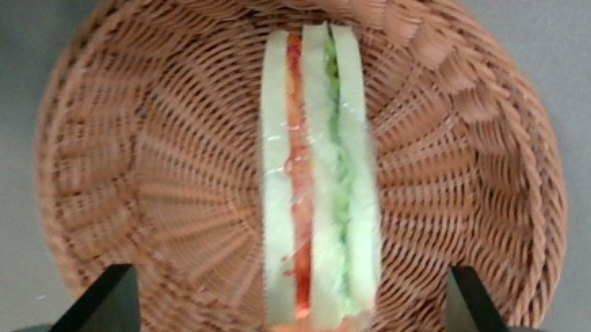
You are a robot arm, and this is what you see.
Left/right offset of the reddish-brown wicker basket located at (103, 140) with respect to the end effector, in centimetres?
12.8 cm to the left

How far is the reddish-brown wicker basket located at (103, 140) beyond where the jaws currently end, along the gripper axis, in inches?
6.2 in

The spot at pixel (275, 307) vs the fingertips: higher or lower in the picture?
lower

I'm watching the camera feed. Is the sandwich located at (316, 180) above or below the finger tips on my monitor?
above

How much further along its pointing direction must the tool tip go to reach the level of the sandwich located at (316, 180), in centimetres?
6.6 cm

